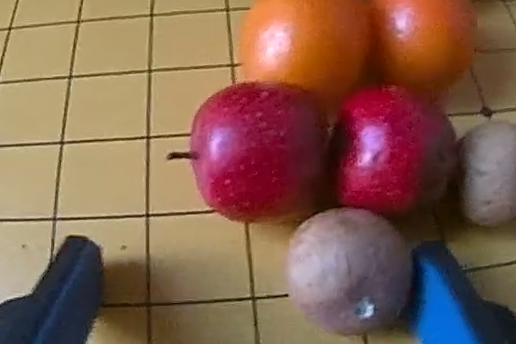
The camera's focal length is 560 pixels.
**Question:** For a person standing where the camera is and facing the same way, which hand, left or right, is farther from the small round brown fruit at (x=348, y=263)?
**Answer:** left

**Question:** Suppose the small round brown fruit at (x=348, y=263) gets bumped rightward in the photo. Does that move it toward the centre?
**Answer:** no

